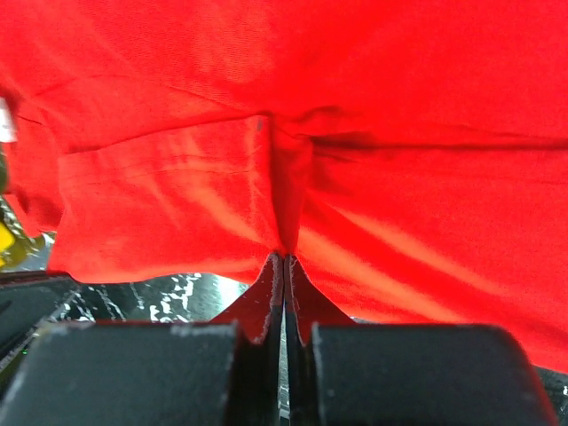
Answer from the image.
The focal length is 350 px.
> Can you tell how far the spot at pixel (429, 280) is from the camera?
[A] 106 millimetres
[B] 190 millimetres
B
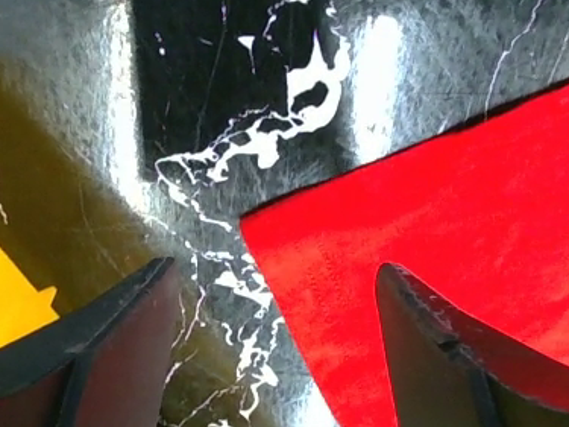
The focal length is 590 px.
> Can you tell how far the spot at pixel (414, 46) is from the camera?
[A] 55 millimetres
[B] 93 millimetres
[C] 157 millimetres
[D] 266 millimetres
C
